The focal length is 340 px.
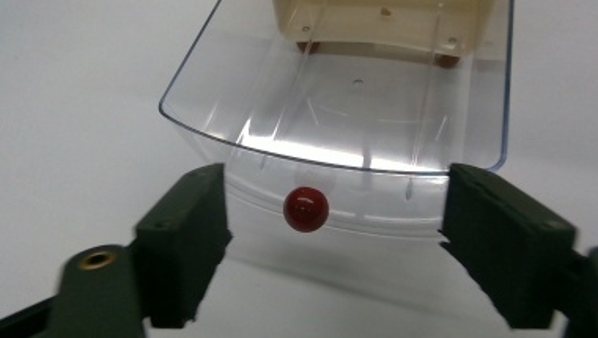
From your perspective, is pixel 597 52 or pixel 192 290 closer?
pixel 192 290

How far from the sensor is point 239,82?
233 mm

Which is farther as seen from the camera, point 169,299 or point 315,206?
point 315,206

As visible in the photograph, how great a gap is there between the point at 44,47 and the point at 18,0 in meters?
0.127

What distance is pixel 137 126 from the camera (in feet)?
0.725

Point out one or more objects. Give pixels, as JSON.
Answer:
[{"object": "clear drawer", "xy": [345, 110]}]

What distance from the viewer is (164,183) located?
0.190 metres

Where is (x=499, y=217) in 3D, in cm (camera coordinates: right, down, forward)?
(4.4, 1.1, 7.3)

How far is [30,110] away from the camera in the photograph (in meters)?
0.247

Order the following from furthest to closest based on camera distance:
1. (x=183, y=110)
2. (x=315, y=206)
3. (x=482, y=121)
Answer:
1. (x=183, y=110)
2. (x=482, y=121)
3. (x=315, y=206)

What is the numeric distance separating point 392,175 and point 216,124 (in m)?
0.111

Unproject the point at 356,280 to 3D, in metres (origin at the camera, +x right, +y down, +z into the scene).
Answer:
(0.024, 0.047, 0.144)

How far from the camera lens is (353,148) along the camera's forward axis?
0.185 m

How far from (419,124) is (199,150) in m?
0.127

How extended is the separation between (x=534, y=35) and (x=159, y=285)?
0.267 m

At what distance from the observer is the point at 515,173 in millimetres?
163

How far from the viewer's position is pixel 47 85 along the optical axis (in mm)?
263

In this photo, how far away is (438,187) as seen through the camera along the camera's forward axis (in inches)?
6.46
